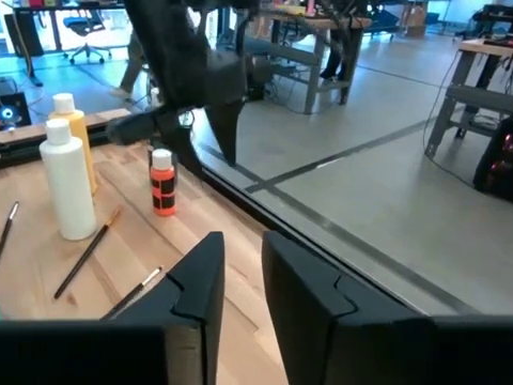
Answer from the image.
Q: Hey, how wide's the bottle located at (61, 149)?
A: 4.7 cm
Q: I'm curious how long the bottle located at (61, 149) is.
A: 16.5 cm
